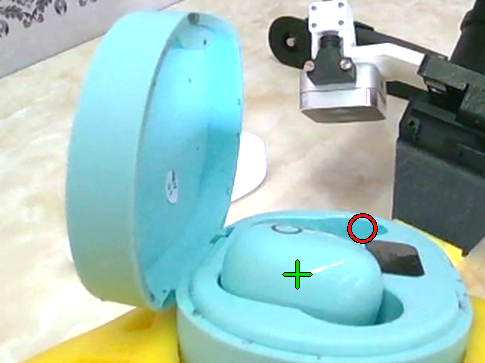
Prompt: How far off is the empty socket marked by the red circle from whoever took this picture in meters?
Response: About 0.106 m

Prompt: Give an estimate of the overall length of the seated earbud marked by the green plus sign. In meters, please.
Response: About 0.021 m

